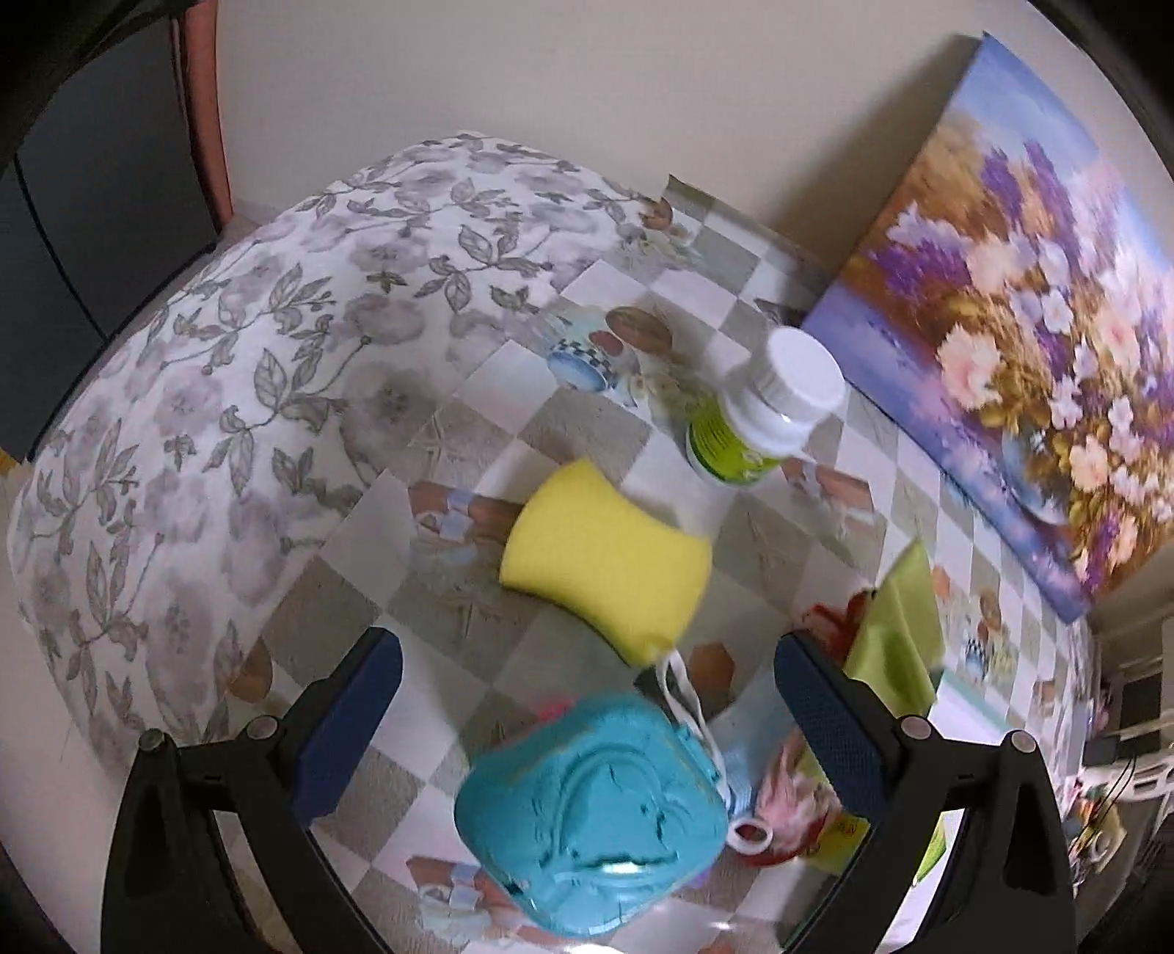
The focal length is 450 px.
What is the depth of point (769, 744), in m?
0.172
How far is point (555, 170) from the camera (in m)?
0.401
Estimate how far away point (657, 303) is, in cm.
33.7
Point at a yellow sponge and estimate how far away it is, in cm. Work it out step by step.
Position in the image: (580, 548)
Edge pixels: (523, 508), (693, 615)
Apparent span = sqrt((693 - 523)^2 + (615 - 508)^2) = 201 px
Physical span ≈ 9.9 cm
Depth = focal length * physical span / apparent span = 450 * 9.9 / 201 = 22.2 cm
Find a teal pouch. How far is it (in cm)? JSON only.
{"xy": [593, 816], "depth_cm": 11.8}
